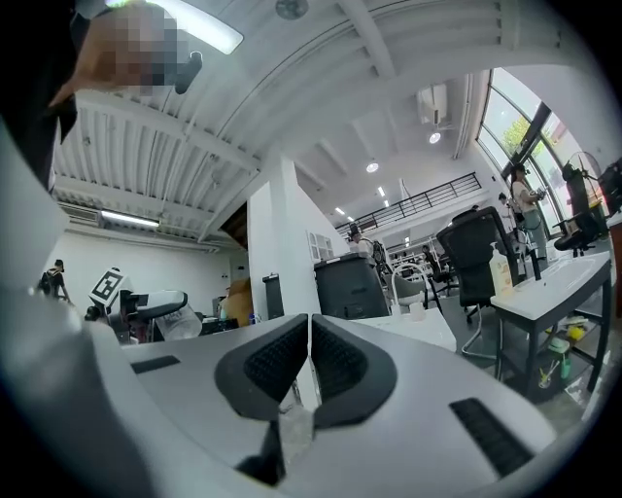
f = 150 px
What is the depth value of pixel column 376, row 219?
Roughly 6046mm.

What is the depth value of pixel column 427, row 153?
Roughly 4355mm.

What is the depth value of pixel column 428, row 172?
Roughly 4575mm.

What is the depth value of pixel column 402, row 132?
Roughly 3908mm.

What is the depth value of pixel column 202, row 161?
Roughly 1610mm.

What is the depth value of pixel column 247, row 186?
Roughly 1994mm.

